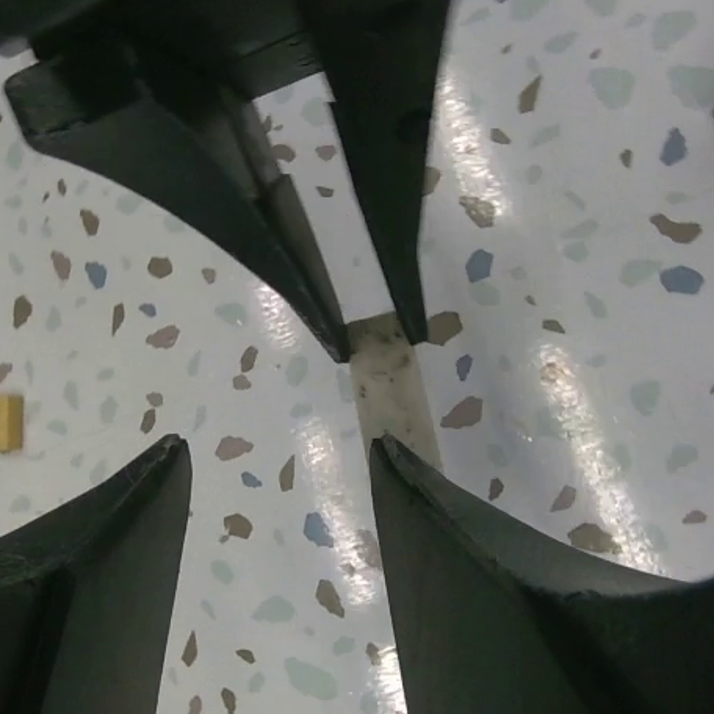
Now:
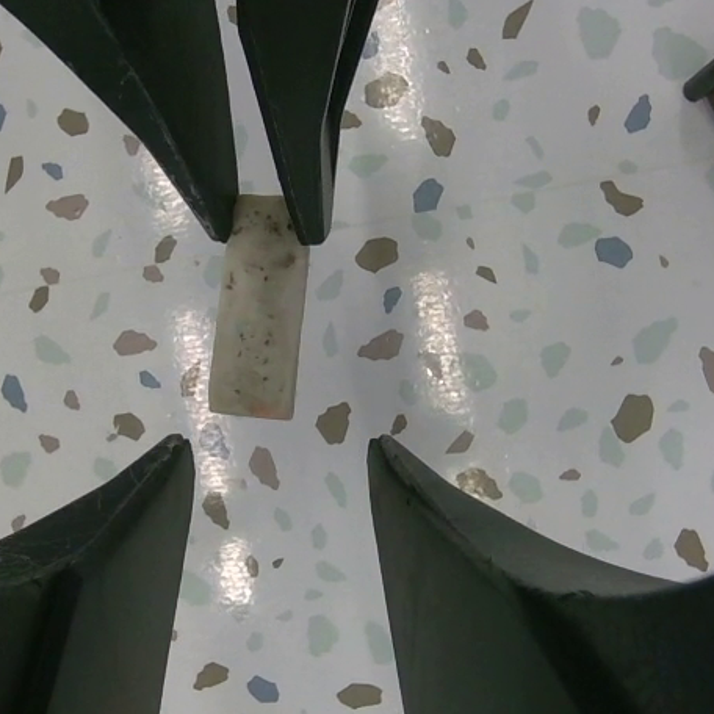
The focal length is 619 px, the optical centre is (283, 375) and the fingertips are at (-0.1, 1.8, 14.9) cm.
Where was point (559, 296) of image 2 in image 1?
[635, 334]
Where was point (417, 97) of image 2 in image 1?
[450, 181]
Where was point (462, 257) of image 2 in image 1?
[525, 315]
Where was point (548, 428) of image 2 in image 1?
[657, 470]
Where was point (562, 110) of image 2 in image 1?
[594, 161]
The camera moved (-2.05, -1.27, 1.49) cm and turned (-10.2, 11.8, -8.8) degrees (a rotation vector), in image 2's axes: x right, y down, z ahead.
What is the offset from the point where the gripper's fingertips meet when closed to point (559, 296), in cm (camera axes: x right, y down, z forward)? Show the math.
In image 1: (635, 334)
Lens distortion: small
Without the rotation = (635, 334) rotated by (10.2, -11.8, 8.8) degrees = (497, 272)
Disparity in x = 497 - 559 = -62 px
Pixels from centre = 497 - 283 = 214 px
Depth = (focal length * move right - pixels from centre * move ahead) / disparity = (619 * (-2.05) - 214 * 1.49) / (-62) = (-1268.95 - 318.86) / (-62) = -1587.81 / (-62) = 25.6 cm
Right of the camera = (x - centre x) * depth / focal length = (559 - 283) * 25.6 / 619 = 11.4 cm
Down from the camera = (y - centre y) * depth / focal length = (296 - 375) * 25.6 / 619 = -3.3 cm
Offset = (right, down, depth) - fingertips = (11.4, -3.3, 25.6) - (-0.1, 1.8, 14.9) = (11.5, -5.1, 10.7) cm
Would closing now pinch that exact spot? no
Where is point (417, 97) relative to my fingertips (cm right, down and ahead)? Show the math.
In image 1: (450, 181)
Lens distortion: small
Without the rotation = (450, 181) rotated by (10.2, -11.8, 8.8) degrees = (363, 82)
Disparity in x = 363 - 417 = -54 px
Pixels from centre = 363 - 283 = 80 px
Depth = (focal length * move right - pixels from centre * move ahead) / disparity = (619 * (-2.05) - 80 * 1.49) / (-54) = (-1268.95 - 119.2) / (-54) = -1388.15 / (-54) = 25.7 cm
Right of the camera ~ 5.6 cm
Down from the camera ~ -11.7 cm
Offset = (right, down, depth) - fingertips = (5.6, -11.7, 25.7) - (-0.1, 1.8, 14.9) = (5.7, -13.5, 10.8) cm
Would closing now pinch that exact spot? no
